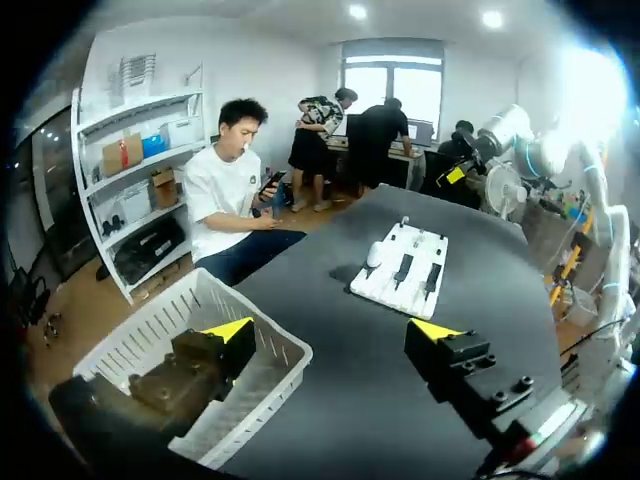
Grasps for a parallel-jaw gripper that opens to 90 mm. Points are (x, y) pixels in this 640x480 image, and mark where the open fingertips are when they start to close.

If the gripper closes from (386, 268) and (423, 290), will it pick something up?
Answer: No

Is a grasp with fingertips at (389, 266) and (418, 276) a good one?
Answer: Yes

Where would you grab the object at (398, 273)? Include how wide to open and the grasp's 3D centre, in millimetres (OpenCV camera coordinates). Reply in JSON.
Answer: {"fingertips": [[391, 274], [411, 281]], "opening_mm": 40, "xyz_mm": [138, 64, 384]}

